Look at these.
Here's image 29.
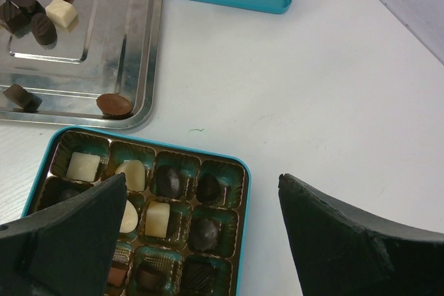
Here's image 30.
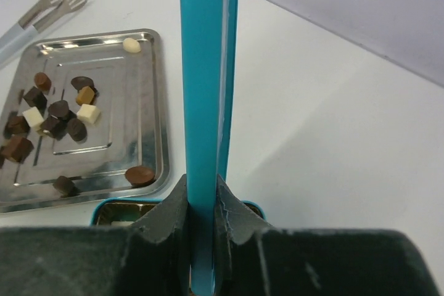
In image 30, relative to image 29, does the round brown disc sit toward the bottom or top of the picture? bottom
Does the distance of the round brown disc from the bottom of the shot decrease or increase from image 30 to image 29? increase
